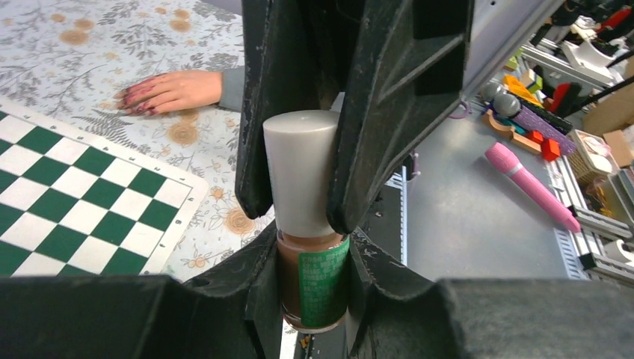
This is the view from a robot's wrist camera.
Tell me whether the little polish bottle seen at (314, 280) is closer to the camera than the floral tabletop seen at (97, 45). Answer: yes
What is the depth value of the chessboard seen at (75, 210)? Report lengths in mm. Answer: Approximately 389mm.
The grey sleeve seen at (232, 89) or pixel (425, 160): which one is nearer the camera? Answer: The grey sleeve seen at (232, 89).
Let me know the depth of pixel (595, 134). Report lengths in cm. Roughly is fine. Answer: Depth: 259cm.
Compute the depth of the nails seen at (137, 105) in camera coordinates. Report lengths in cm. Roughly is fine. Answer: Somewhere near 48cm.
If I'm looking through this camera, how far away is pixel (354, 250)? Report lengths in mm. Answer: 103mm.
